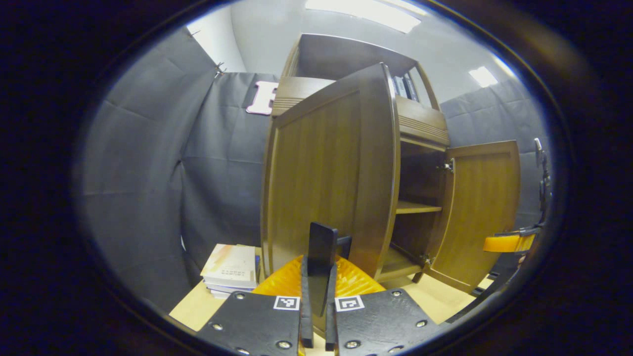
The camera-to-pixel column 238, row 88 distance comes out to 0.589 m.
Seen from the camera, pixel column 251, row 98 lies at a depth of 0.608 m.
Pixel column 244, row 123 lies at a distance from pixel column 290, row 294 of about 0.711 m.
